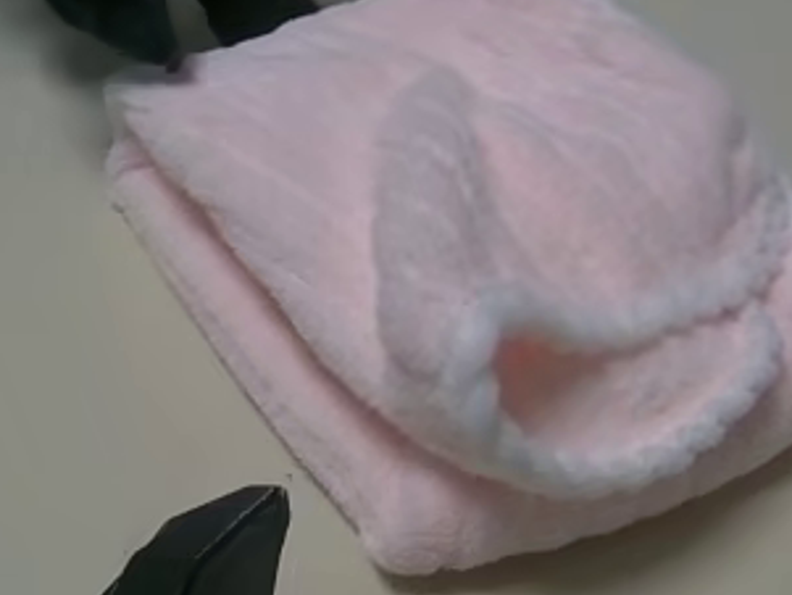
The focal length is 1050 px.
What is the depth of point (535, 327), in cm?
18.6
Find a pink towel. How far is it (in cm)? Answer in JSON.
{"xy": [493, 248], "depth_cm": 19.9}
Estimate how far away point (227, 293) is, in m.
0.228
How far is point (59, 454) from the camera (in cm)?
20.2
